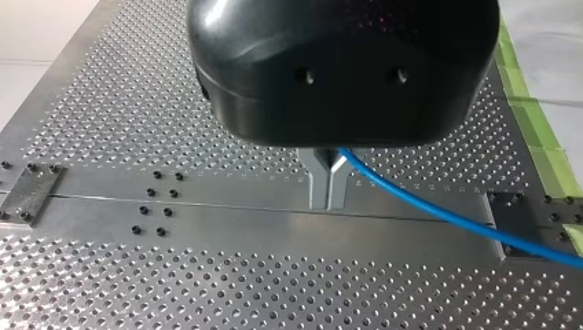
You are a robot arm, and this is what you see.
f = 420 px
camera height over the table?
44 centimeters
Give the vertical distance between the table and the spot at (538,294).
0 centimeters
